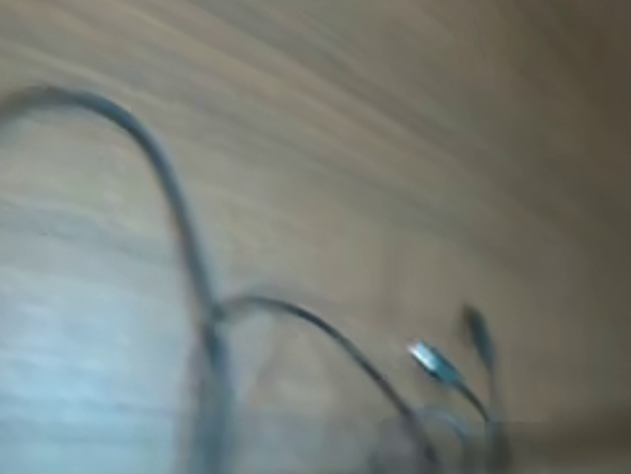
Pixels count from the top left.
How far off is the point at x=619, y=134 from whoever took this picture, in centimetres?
It's roughly 75.3 centimetres from the lens.
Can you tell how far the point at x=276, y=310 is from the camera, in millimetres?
Depth: 371 millimetres.
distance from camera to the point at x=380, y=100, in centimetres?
44.4 centimetres, roughly.
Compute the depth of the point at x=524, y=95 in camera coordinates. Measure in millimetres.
That's 596 millimetres.
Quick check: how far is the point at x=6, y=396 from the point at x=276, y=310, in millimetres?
Close to 142 millimetres.
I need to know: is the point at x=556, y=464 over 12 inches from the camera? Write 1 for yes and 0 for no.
1
